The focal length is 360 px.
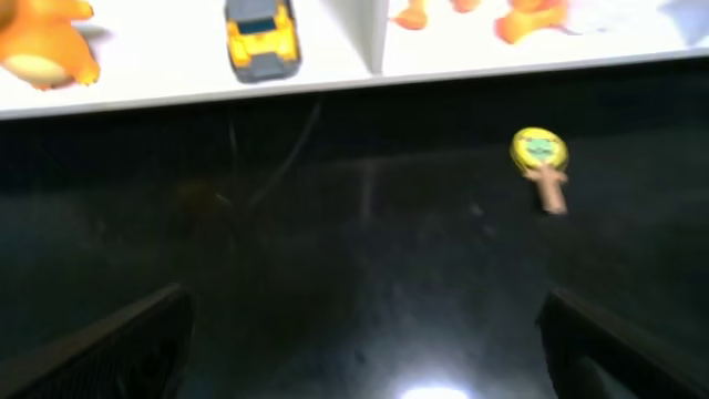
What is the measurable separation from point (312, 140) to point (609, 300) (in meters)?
0.355

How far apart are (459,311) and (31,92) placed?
1.474 ft

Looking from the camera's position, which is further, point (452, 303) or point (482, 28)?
point (482, 28)

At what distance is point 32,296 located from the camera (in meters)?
0.342

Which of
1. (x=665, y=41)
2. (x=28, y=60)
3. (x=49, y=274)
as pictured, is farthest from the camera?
(x=665, y=41)

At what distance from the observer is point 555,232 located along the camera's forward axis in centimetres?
38.6

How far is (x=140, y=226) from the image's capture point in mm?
375

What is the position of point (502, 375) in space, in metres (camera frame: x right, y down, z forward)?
(0.141, 0.158, 0.322)

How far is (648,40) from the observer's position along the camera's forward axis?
1.255 ft

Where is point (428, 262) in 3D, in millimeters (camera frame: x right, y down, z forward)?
(83, 63, 368)

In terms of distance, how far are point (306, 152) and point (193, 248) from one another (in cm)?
16.1

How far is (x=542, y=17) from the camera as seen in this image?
1.187 ft

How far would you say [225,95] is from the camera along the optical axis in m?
0.341

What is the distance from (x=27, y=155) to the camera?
403 mm

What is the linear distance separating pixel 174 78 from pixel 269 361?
0.278 metres

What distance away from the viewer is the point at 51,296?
34.2cm

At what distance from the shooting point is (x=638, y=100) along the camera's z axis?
46.8 cm

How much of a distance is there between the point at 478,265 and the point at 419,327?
0.090 m

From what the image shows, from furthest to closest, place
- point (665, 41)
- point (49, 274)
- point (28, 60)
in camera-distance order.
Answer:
point (665, 41)
point (49, 274)
point (28, 60)

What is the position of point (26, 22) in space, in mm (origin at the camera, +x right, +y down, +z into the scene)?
(-255, -141, 283)

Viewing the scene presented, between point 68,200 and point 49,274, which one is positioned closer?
point 49,274

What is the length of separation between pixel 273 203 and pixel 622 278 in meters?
0.372
